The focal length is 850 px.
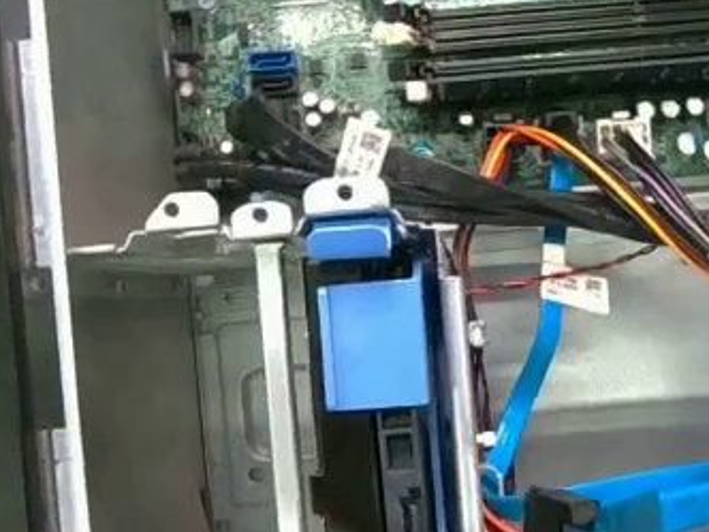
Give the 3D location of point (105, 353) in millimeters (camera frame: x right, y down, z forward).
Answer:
(-69, 25, 247)

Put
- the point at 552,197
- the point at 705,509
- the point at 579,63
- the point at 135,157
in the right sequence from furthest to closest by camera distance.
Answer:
the point at 579,63 → the point at 135,157 → the point at 552,197 → the point at 705,509

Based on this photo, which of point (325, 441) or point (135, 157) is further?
point (135, 157)

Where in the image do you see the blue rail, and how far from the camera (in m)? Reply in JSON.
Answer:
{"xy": [372, 327], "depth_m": 0.177}

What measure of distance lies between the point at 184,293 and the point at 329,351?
6.53 inches

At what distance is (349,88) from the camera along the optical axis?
0.322m

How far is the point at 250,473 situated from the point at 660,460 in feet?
0.530

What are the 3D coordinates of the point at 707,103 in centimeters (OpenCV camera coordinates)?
(12.9, -5.9, 29.9)

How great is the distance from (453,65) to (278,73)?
6.5 cm

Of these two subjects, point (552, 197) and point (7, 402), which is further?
point (552, 197)

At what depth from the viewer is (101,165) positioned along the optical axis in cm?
25.0

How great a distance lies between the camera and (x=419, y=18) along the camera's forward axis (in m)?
0.307

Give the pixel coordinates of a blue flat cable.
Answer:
(667, 498)

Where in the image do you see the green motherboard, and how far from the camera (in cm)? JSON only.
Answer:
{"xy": [624, 20], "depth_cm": 30.5}

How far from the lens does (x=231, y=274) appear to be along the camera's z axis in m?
0.335

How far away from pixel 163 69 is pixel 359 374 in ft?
0.600

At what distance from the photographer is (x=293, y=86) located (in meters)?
0.319

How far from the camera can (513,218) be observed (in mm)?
257

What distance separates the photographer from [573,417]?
0.326 meters

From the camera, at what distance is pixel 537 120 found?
0.303 metres
